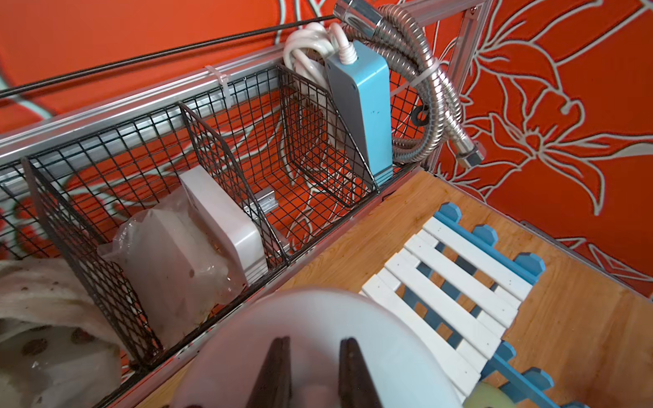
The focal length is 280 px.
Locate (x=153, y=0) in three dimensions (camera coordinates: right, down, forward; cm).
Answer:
(-14.0, -15.4, 21.3)

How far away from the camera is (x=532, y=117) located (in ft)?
1.999

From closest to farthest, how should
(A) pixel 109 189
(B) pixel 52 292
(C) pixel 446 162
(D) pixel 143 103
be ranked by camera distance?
(B) pixel 52 292 → (D) pixel 143 103 → (A) pixel 109 189 → (C) pixel 446 162

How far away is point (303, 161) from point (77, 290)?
0.309m

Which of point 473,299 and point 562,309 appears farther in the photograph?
point 562,309

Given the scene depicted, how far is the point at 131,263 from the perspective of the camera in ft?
0.769

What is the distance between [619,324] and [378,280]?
0.555m

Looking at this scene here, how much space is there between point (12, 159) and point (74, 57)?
8.1 cm

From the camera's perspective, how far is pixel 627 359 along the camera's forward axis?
0.492m

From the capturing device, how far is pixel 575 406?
306mm

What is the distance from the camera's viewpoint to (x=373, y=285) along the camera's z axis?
0.256 meters

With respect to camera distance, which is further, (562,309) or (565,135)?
(565,135)

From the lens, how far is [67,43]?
0.620 ft

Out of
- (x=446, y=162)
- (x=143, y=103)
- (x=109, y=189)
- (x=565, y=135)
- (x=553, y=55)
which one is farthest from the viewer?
(x=446, y=162)

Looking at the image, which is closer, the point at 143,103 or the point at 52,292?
the point at 52,292

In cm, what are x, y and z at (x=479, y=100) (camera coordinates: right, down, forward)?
(35.6, -22.8, 66.7)

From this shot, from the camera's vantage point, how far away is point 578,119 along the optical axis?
0.557 metres

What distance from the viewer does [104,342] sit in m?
0.177

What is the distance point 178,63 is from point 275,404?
0.920ft

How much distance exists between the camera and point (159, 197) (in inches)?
11.58

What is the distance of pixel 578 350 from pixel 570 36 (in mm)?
504

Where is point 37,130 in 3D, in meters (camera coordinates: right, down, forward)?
(-0.215, -0.051, 0.195)

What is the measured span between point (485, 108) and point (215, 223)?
67.5cm
